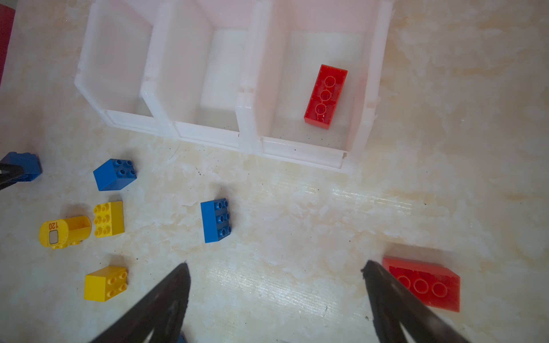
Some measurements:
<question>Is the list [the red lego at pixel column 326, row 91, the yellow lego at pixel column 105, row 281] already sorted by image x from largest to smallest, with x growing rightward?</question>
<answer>Yes.</answer>
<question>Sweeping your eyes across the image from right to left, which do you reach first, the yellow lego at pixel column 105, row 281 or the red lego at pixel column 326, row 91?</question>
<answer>The red lego.</answer>
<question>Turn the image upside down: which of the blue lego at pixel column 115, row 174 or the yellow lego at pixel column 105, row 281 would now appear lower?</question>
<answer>The blue lego.</answer>
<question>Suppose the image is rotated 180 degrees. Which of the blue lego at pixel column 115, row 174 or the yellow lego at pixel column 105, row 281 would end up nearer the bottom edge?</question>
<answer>The blue lego.</answer>
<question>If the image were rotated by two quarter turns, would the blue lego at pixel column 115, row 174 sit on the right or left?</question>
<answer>Right.</answer>
